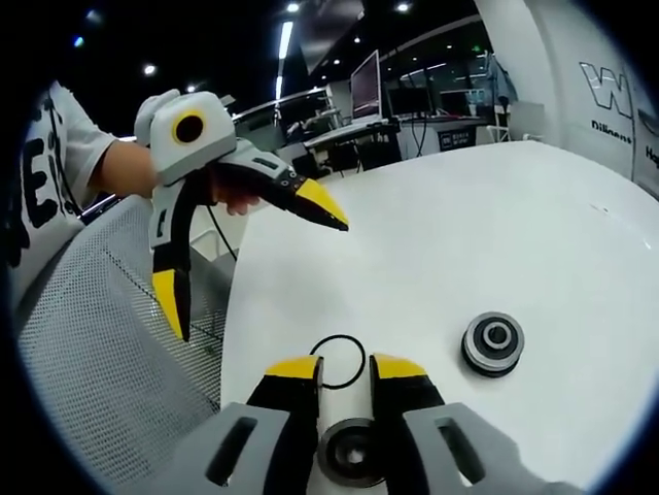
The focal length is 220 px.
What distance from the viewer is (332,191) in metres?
0.455

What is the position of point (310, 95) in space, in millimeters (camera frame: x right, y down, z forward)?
(-606, -3303, 3671)

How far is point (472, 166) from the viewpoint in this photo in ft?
1.310

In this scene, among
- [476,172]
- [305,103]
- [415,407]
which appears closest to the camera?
[415,407]

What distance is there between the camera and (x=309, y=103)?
11.686 ft

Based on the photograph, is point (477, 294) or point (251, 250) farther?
point (251, 250)

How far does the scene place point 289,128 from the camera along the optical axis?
333.2 cm

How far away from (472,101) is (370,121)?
7.161ft

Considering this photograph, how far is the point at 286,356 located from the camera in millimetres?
154

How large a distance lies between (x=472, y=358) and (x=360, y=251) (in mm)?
167

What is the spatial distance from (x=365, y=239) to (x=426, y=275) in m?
0.097

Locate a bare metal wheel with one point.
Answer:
(350, 452)

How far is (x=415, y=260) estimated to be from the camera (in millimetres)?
207

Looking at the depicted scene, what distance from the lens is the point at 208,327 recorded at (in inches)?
7.44

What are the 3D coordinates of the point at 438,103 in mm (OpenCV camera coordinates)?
(1546, -2344, 2569)

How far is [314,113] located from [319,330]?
13.712 ft

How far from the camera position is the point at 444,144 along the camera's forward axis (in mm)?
1686

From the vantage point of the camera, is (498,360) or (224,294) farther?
(224,294)
